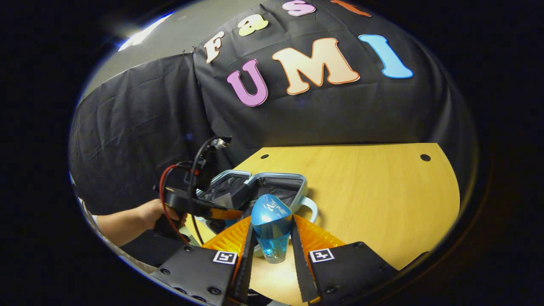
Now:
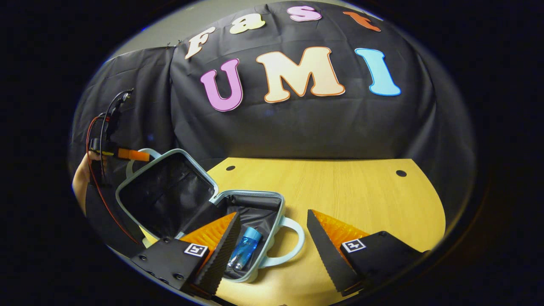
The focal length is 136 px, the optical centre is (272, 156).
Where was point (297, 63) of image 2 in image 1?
[309, 55]
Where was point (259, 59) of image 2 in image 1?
[274, 56]
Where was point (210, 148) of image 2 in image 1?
[245, 140]
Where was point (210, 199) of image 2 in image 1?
[244, 182]
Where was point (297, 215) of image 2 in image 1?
[318, 195]
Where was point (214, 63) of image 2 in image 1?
[235, 64]
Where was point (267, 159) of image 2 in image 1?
[299, 146]
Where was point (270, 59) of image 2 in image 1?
[284, 55]
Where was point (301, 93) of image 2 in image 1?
[319, 83]
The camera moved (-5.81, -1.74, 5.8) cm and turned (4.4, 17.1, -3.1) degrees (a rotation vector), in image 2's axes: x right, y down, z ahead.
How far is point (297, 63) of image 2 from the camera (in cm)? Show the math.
In image 1: (309, 55)
Lens distortion: too large to triangulate
Depth ≈ 48.0 cm
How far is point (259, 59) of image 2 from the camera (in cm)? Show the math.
In image 1: (274, 56)
Lens distortion: too large to triangulate
Depth ≈ 50.9 cm
